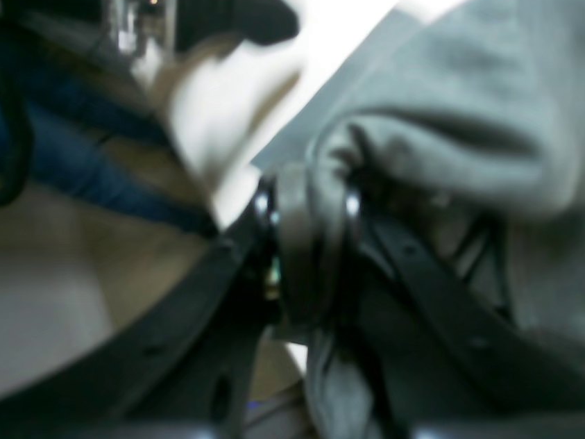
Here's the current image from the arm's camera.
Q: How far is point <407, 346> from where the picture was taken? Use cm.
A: The depth of point <407, 346> is 6.8cm.
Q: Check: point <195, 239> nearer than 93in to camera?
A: yes
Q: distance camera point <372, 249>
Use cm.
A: The distance between the lens and point <372, 249> is 8.4cm.
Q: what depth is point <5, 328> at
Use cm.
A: Relative to the camera, point <5, 328> sits at a depth of 124.1cm.
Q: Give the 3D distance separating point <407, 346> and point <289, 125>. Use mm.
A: As the crow flies, point <407, 346> to point <289, 125> is 215mm.
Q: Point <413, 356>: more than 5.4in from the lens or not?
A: no
